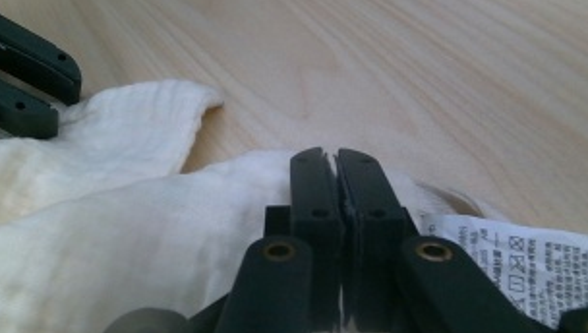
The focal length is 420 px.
farther object (the surface at [192, 95] | the surface at [175, 237]): the surface at [192, 95]
the surface at [236, 223] depth (from camera): 11.0 centimetres
the surface at [540, 231] distance from viewpoint: 10.7 centimetres
